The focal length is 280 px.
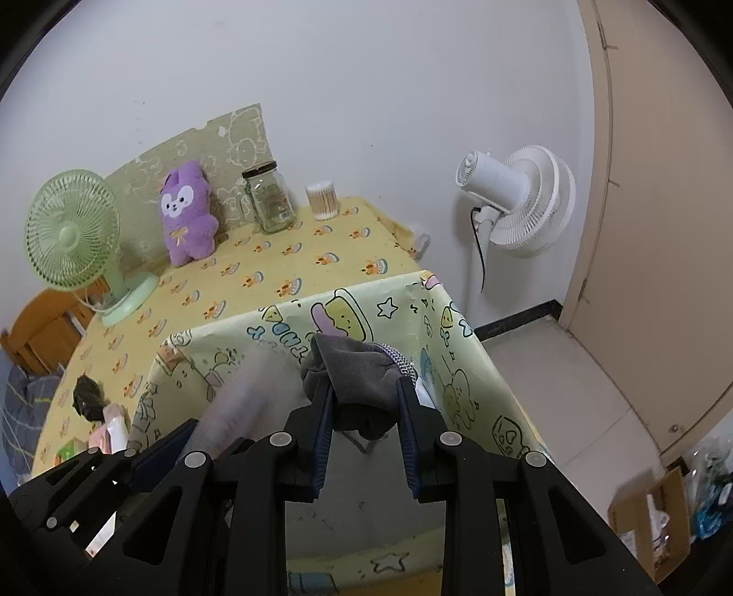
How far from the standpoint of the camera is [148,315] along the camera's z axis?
39.8 centimetres

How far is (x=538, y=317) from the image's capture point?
1.160m

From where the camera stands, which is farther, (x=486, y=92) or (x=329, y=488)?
(x=486, y=92)

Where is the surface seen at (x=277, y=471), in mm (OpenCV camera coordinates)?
(-24, 44, 67)

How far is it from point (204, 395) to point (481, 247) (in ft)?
2.127

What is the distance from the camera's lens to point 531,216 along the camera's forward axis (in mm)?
498

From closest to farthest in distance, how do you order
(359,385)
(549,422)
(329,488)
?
(359,385)
(329,488)
(549,422)

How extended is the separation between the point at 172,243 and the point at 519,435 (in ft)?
2.117

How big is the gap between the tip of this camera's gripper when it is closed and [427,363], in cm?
7.1

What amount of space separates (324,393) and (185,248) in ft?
1.829

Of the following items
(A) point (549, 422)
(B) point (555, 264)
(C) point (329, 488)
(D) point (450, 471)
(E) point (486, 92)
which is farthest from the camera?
(B) point (555, 264)

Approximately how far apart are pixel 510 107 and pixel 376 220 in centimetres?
56.2

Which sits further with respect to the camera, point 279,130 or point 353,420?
point 279,130

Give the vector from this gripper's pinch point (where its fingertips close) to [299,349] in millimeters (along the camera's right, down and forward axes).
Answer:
(-45, -13, 58)

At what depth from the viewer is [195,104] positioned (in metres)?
0.405

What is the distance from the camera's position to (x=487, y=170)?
19.30 inches

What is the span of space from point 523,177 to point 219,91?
0.702 meters

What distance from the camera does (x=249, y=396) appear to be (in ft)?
0.448

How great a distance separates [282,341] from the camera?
0.181 metres

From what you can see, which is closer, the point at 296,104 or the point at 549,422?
the point at 296,104

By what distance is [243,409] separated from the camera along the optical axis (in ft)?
0.429

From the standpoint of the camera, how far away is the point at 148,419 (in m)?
0.122

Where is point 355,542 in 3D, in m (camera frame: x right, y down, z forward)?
(-0.005, 0.143, 0.134)

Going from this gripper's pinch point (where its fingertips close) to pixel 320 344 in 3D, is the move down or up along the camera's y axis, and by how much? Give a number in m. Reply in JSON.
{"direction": "up", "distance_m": 0.023}

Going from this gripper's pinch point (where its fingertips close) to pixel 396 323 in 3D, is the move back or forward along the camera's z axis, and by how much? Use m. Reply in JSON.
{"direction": "forward", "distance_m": 0.059}

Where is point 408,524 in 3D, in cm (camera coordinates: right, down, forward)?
(2.7, 13.1, 13.9)
